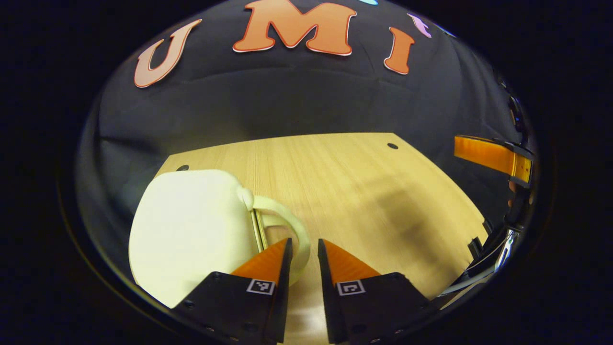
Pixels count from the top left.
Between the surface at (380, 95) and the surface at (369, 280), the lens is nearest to the surface at (369, 280).
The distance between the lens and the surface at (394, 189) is 443 mm.
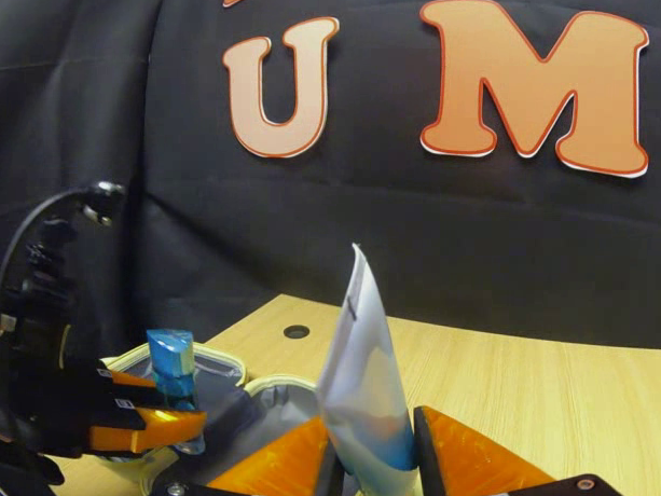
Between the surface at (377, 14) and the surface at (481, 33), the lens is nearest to the surface at (481, 33).
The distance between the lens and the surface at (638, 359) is 436 mm.
